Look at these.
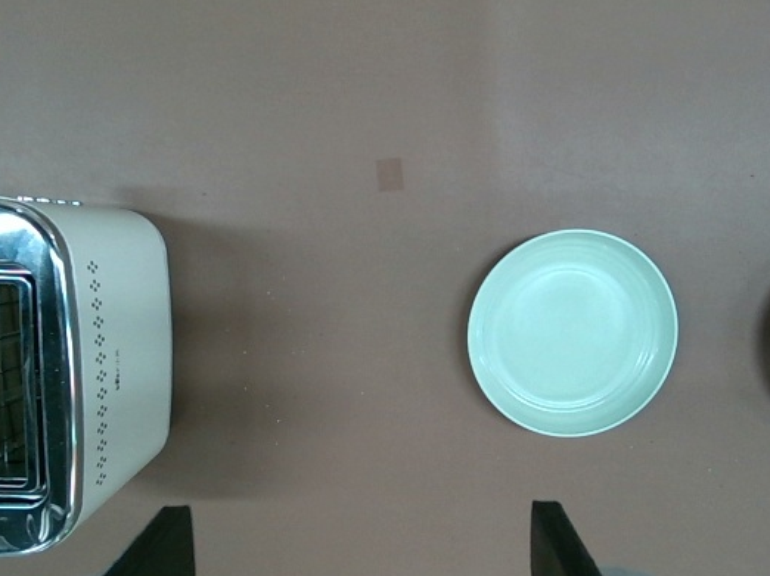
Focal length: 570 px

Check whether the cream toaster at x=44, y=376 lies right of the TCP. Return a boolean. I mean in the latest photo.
False
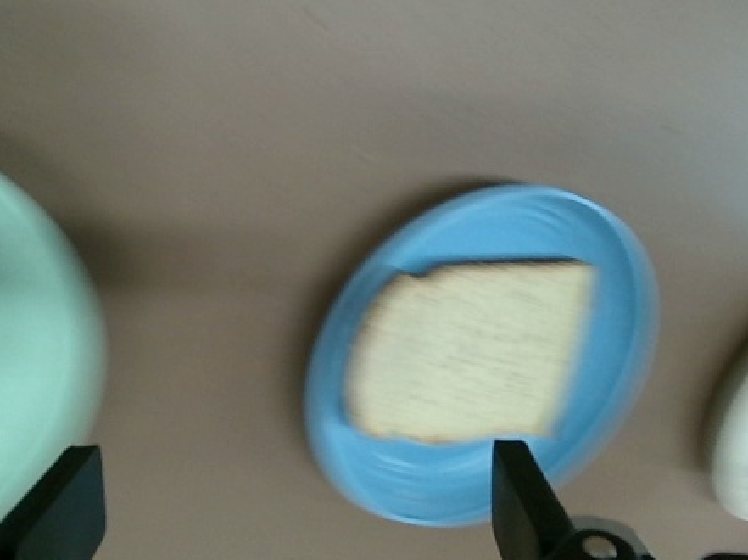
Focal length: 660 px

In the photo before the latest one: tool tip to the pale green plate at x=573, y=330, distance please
Approx. 0.427 m
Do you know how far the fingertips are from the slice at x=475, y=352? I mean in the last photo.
Approx. 0.203 m
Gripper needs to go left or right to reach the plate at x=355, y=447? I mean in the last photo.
Right
